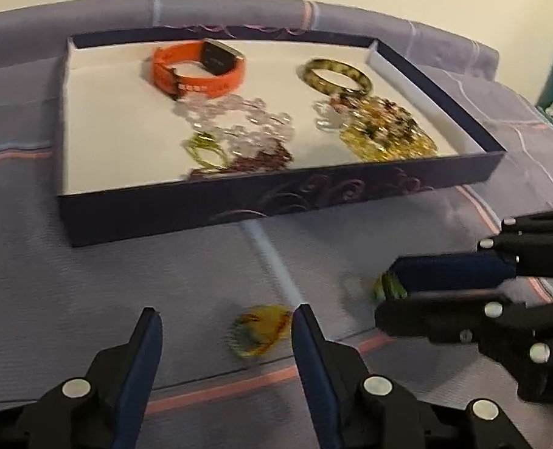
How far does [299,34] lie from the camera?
310 millimetres

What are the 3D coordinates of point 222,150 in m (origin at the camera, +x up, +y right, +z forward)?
(0.042, -0.030, 0.208)

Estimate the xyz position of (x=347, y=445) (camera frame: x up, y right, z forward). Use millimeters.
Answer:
(-45, 16, 66)

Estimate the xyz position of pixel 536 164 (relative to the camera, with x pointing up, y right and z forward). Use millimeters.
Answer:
(60, 276, 321)

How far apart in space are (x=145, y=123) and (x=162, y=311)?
0.126m

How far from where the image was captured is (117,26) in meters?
0.284

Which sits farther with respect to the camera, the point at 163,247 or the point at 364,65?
the point at 364,65

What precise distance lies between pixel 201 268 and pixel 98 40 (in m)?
0.208

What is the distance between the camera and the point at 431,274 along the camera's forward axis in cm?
15.9

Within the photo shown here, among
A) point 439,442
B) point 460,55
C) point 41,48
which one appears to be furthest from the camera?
point 460,55

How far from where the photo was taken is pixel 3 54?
24.5 cm

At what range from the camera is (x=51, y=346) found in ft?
0.376

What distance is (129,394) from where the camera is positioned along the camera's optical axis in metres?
0.076

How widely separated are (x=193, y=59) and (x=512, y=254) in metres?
0.258

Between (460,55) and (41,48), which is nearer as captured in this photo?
(41,48)

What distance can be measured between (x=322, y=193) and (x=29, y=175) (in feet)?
0.510

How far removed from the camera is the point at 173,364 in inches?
4.91

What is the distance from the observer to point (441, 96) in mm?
295

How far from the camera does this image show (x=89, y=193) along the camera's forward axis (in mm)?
129

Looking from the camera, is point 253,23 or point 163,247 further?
point 253,23

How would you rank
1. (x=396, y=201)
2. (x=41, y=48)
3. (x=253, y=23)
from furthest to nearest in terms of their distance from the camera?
(x=253, y=23) > (x=41, y=48) > (x=396, y=201)

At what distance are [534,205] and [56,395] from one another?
1.117 ft

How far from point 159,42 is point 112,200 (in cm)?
18.8
